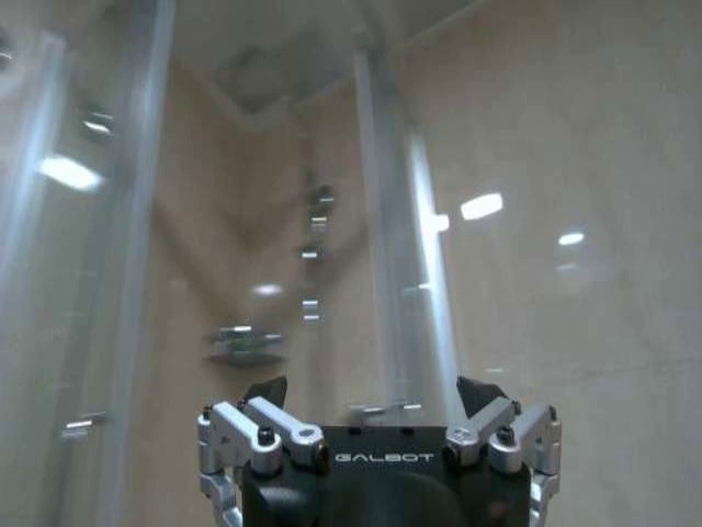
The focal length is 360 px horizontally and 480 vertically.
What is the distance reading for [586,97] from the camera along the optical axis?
108.4 centimetres

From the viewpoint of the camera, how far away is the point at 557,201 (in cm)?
104.7

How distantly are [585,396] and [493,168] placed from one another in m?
0.563

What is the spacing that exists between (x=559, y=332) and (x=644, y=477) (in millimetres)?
301

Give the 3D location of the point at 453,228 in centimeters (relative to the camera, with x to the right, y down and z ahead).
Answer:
(32.0, -9.3, 114.2)

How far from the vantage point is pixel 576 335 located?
37.80 inches

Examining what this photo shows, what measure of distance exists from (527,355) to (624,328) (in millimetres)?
241

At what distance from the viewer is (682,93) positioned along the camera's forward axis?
97.7 centimetres

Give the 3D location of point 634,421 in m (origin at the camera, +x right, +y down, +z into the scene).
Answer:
(0.687, 0.283, 0.862)

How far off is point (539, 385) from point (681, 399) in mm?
300

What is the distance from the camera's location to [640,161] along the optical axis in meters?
0.979

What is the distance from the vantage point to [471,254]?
3.656 ft

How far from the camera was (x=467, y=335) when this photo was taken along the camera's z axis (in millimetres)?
1058

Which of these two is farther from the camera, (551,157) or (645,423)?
(551,157)

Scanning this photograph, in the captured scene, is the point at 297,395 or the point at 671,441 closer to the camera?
the point at 671,441

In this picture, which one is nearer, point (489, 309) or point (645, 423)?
point (645, 423)

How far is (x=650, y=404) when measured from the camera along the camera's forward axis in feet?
2.811

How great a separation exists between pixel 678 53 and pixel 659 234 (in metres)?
0.414

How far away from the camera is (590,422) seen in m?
0.900

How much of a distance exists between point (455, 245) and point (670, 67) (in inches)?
27.48

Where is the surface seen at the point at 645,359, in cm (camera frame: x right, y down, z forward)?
(73.1, 17.4, 88.3)
